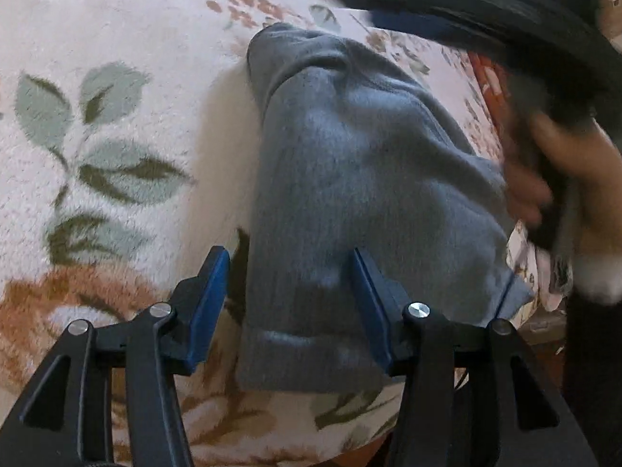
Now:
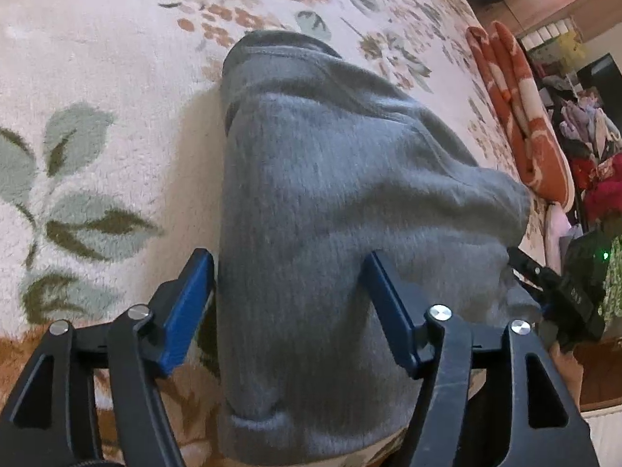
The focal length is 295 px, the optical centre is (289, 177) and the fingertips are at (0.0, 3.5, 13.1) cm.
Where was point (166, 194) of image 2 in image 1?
[198, 148]
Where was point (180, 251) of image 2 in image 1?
[211, 200]
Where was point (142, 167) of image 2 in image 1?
[176, 123]
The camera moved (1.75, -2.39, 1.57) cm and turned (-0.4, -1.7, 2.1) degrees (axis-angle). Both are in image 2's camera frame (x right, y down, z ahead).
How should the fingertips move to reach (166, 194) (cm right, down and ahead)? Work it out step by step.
Same point in image 1: (198, 148)
Lens distortion: small
Corrected for the turn = (198, 148) rotated by (0.4, 1.7, -2.1) degrees = (206, 149)
Disparity in y = 149 − 194 = -45 px
Pixels from centre = 149 − 177 = -28 px
Depth = (focal length × move down − pixels from centre × move ahead) ÷ disparity = (295 × (-2.39) − (-28) × 1.57) ÷ (-45) = (-705.05 − (-43.96)) ÷ (-45) = -661.09 ÷ (-45) = 14.7 cm
Right of the camera ≈ -6.5 cm
Down from the camera ≈ 0.9 cm
From the fingertips = (right, down, depth) − fingertips = (-6.5, 0.9, 14.7) − (0.0, 3.5, 13.1) = (-6.5, -2.6, 1.6) cm
Between the fingers? no
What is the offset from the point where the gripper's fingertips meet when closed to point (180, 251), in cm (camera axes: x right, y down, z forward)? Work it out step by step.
Same point in image 1: (211, 200)
Lens distortion: small
Corrected for the turn = (211, 200) rotated by (0.4, 1.7, -2.1) degrees = (221, 200)
Disparity in y = 200 − 251 = -51 px
Pixels from centre = 200 − 177 = 23 px
Depth = (focal length × move down − pixels from centre × move ahead) ÷ disparity = (295 × (-2.39) − 23 × 1.57) ÷ (-51) = (-705.05 − 36.11) ÷ (-51) = -741.16 ÷ (-51) = 14.5 cm
Right of the camera ≈ -5.8 cm
Down from the camera ≈ 3.9 cm
From the fingertips = (right, down, depth) − fingertips = (-5.8, 3.9, 14.5) − (0.0, 3.5, 13.1) = (-5.8, 0.4, 1.4) cm
Between the fingers? no
